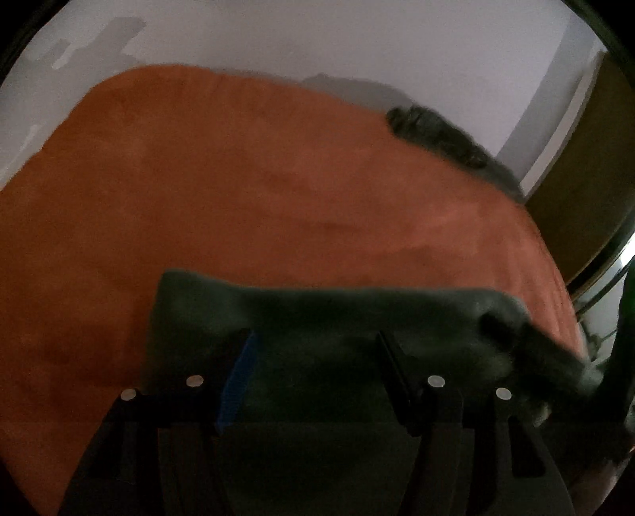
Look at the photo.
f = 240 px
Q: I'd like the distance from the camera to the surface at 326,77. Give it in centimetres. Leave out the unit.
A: 75.8
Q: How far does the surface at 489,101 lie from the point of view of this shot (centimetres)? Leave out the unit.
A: 67.6
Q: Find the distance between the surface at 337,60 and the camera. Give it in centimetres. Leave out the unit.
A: 69.7
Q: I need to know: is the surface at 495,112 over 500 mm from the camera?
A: yes
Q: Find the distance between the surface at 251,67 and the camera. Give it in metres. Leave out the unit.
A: 0.729
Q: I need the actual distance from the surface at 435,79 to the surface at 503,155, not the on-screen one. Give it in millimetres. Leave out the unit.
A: 534
